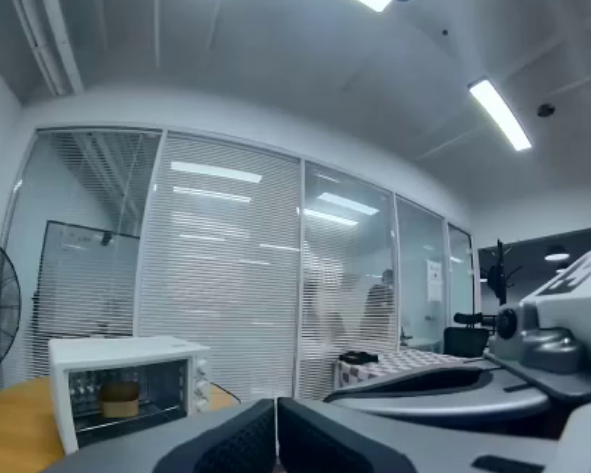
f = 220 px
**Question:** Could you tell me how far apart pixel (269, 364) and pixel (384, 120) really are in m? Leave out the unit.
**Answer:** 2.89

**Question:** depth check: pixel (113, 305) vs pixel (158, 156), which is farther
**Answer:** pixel (158, 156)

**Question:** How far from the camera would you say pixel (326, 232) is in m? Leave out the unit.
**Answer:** 1.81

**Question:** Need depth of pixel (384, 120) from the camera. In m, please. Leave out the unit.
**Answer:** 2.56

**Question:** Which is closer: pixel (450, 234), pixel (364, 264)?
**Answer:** pixel (364, 264)

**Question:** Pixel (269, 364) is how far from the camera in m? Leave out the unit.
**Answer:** 1.31

